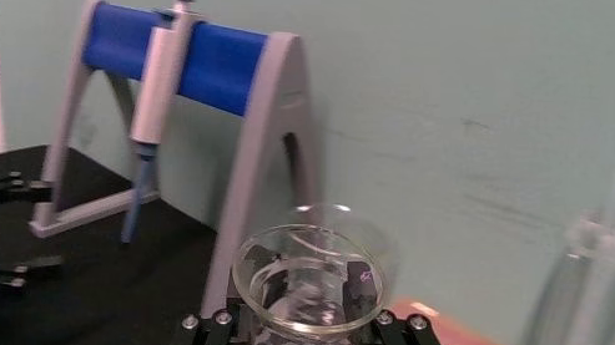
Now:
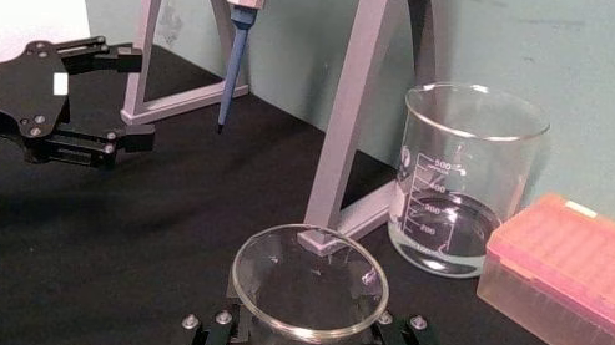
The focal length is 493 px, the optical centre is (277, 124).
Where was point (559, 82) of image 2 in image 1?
[403, 204]
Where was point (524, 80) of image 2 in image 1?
[379, 200]
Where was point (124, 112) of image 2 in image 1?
[35, 225]
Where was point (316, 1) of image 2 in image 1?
[216, 122]
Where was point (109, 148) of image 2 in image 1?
[19, 282]
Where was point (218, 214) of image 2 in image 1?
[122, 326]
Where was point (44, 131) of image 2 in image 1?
out of view
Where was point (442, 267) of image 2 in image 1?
out of view
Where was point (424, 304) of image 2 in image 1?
out of view
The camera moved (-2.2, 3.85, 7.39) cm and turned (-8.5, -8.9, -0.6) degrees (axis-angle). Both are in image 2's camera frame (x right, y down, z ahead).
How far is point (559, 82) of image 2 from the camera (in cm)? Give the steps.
Same point in image 1: (403, 204)
Lens distortion: small
With the camera's turn undone = (403, 204) rotated by (8.5, 8.9, 0.6) degrees = (486, 134)
Shift in x = 486 - 559 = -73 px
Pixels from centre = 486 - 277 = 209 px
Depth = (focal length * move right - pixels from centre * move ahead) / shift = (493 * (-2.2) - 209 * 7.39) / (-73) = (-1084.6 - 1544.51) / (-73) = -2629.11 / (-73) = 36.0 cm
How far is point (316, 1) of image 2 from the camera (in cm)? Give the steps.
Same point in image 1: (216, 122)
Lens distortion: small
With the camera's turn undone = (216, 122) rotated by (8.5, 8.9, 0.6) degrees = (293, 48)
Shift in y = 48 - 1 = 47 px
Pixels from centre = 48 - 124 = -76 px
Depth = (focal length * move down - pixels from centre * move ahead) / shift = (493 * 3.85 - (-76) * 7.39) / 47 = (1898.05 - (-561.64)) / 47 = 2459.69 / 47 = 52.3 cm
